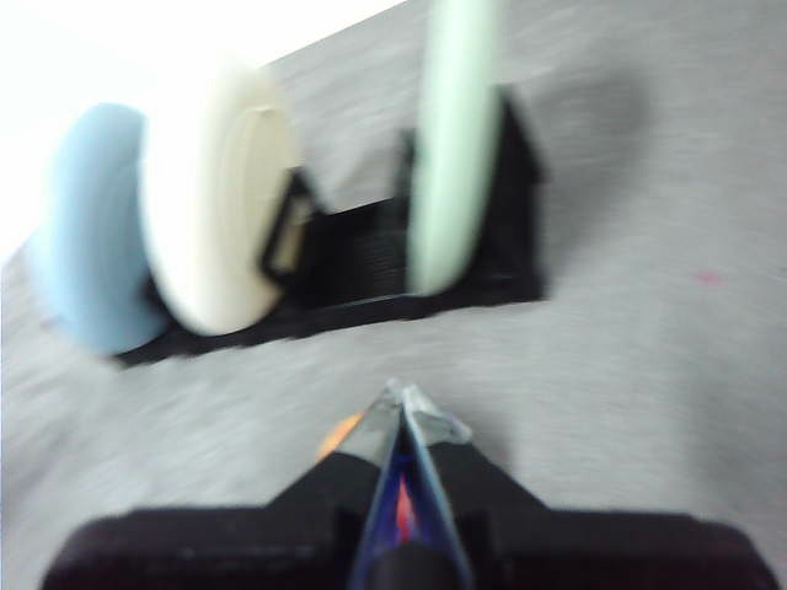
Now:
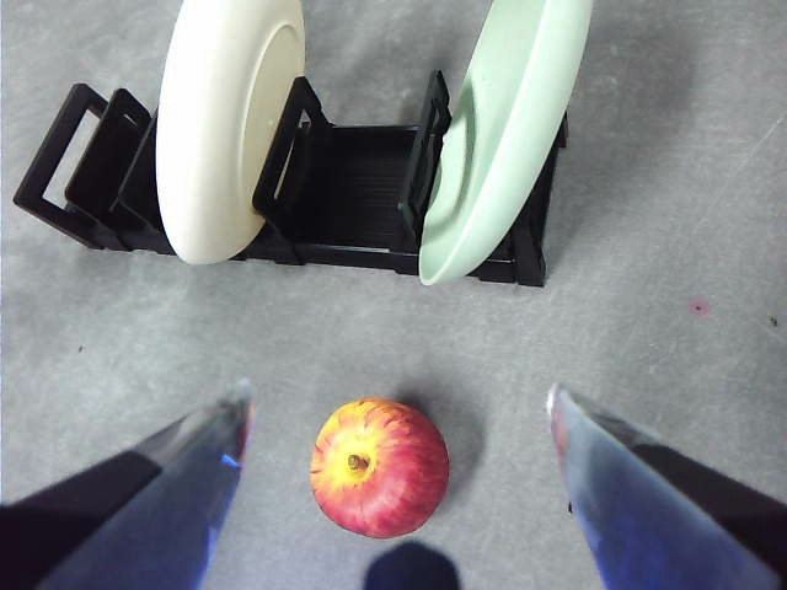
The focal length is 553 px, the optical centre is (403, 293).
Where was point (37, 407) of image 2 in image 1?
[61, 525]
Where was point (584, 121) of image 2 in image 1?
[558, 158]
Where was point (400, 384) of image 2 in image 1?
hidden
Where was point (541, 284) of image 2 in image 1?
[542, 295]
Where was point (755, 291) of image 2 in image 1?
[759, 251]
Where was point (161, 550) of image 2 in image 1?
on the gripper
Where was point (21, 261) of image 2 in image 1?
[58, 395]
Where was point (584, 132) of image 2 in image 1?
[560, 166]
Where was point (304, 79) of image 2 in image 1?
[295, 170]
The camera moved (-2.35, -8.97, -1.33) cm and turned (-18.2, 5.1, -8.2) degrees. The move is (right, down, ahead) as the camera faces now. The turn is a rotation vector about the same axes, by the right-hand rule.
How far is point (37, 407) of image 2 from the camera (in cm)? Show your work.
In image 1: (61, 525)
Lens distortion: small
With the camera's turn undone = (61, 525) rotated by (18.2, -5.1, 8.2) degrees = (-3, 293)
Parallax in y = 293 - 407 = -114 px
Pixels from centre = 293 - 293 = 0 px
Depth = (focal length * move down - pixels from centre * move ahead) / parallax = (553 * (-8.97) - 0 * (-1.33)) / (-114) = (-4960.41 - 0) / (-114) = -4960.41 / (-114) = 43.5 cm
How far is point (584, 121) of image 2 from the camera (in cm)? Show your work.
In image 1: (558, 158)
Lens distortion: small
With the camera's turn undone = (558, 158) rotated by (18.2, -5.1, 8.2) degrees = (556, -20)
Parallax in y = -20 - 121 = -141 px
Pixels from centre = -20 - 293 = -313 px
Depth = (focal length * move down - pixels from centre * move ahead) / parallax = (553 * (-8.97) - (-313) * (-1.33)) / (-141) = (-4960.41 - 416.29) / (-141) = -5376.7 / (-141) = 38.1 cm
